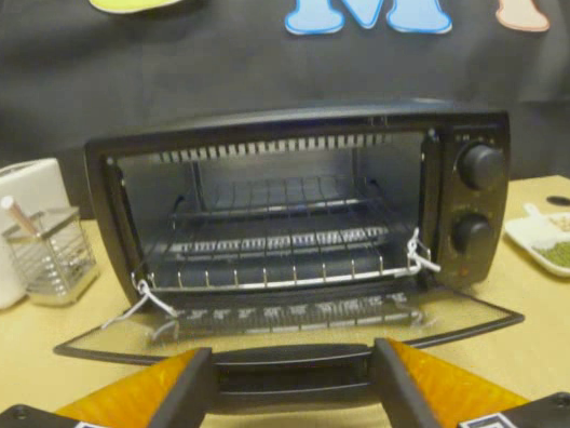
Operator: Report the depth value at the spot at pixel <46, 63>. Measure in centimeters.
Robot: Roughly 53 centimetres from the viewpoint.
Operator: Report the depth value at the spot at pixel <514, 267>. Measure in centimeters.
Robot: Roughly 34 centimetres from the viewpoint.
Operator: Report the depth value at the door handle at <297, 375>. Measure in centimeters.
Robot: Roughly 15 centimetres from the viewpoint.
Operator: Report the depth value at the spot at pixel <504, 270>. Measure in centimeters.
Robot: Roughly 34 centimetres from the viewpoint.
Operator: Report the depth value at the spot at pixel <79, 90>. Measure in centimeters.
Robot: Roughly 56 centimetres from the viewpoint.
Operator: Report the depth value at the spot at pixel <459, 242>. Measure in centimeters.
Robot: Roughly 27 centimetres from the viewpoint.
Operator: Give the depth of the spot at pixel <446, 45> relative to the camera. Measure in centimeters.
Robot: That's 59 centimetres.
